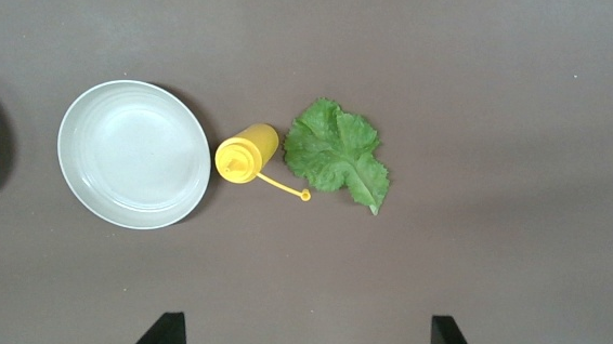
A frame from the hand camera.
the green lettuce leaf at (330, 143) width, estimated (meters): 0.14
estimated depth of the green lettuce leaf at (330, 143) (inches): 22
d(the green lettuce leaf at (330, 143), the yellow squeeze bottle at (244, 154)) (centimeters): 16
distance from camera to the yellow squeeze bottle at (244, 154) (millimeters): 411
